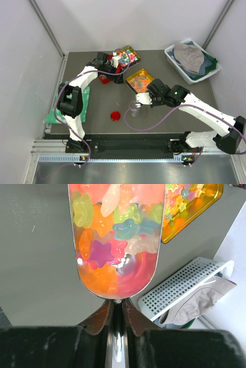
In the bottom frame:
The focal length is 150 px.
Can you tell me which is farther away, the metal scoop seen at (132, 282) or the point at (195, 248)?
the point at (195, 248)
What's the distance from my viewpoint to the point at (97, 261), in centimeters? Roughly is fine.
11 centimeters
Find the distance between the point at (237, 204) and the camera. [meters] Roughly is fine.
0.47 meters
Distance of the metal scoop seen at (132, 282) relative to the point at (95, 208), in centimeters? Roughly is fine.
6 centimeters
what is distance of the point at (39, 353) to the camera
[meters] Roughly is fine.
0.03 meters
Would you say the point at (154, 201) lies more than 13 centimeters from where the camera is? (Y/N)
N
